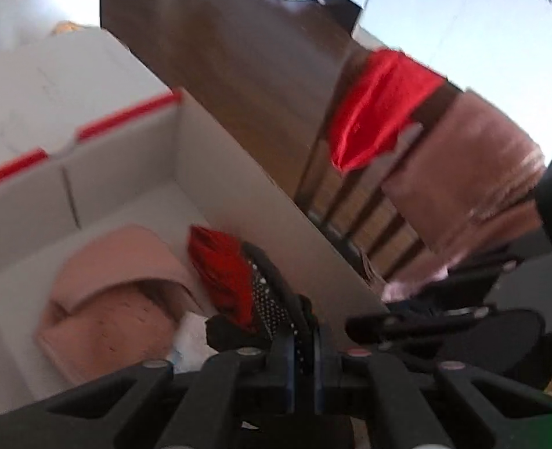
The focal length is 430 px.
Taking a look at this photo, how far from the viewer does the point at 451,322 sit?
0.179 m

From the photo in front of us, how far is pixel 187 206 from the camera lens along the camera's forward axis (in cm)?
38.5

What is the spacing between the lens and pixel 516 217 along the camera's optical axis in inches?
19.91

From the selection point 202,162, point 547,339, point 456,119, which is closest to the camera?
point 547,339

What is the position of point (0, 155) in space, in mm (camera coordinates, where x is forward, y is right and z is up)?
(376, -285, 70)

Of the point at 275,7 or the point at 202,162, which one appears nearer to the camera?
the point at 202,162

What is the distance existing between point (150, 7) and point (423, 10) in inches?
50.65

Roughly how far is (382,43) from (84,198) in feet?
6.395

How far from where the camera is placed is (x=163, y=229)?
368mm

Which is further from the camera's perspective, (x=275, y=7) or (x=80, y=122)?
(x=275, y=7)

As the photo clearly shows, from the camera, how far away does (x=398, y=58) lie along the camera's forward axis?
55.9 centimetres

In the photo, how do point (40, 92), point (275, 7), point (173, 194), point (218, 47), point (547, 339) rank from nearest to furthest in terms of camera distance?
1. point (547, 339)
2. point (173, 194)
3. point (40, 92)
4. point (218, 47)
5. point (275, 7)

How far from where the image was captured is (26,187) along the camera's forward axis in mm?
269

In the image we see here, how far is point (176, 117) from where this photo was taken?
0.331m

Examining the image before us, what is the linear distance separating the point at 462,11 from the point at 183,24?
4.094 feet

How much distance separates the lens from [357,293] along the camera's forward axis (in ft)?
0.840

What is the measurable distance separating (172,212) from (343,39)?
196.0 cm

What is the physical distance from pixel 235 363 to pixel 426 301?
6.54 inches

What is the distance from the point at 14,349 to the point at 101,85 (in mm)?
309

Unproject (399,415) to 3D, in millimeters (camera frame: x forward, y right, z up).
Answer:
(71, 22, -35)

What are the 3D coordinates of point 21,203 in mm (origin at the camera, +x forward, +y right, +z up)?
(277, -186, 16)

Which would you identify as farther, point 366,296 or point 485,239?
point 485,239

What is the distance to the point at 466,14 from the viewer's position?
152.8 cm
